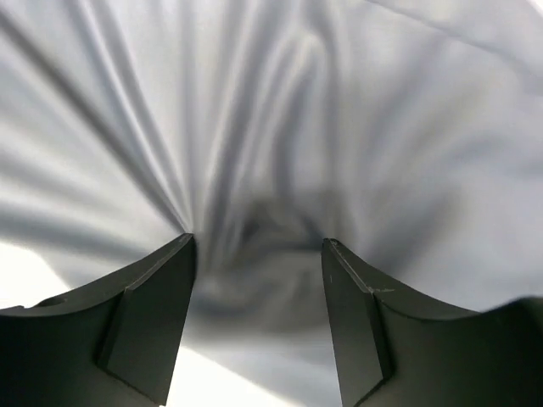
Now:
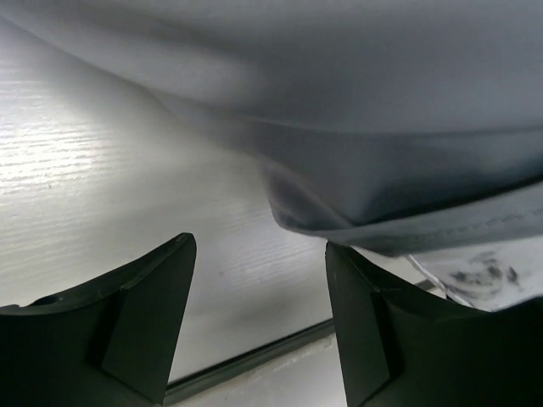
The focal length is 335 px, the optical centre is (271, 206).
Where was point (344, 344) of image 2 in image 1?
on the gripper
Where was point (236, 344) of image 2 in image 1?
out of view
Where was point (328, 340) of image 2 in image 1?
out of view
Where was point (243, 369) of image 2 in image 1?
out of view
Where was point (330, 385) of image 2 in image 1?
out of view
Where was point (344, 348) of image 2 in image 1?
on the gripper
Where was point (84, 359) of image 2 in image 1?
on the gripper
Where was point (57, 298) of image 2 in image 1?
on the gripper
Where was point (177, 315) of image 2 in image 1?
on the gripper
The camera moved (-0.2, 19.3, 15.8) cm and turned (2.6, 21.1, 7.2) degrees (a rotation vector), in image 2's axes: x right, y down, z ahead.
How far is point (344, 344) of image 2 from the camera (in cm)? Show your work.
In image 1: it moves with the camera, so can't triangulate
Depth by eye ≈ 11.2 cm
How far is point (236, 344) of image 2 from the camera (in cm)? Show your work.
In image 1: out of view, so can't triangulate
Depth by eye ≈ 22.8 cm
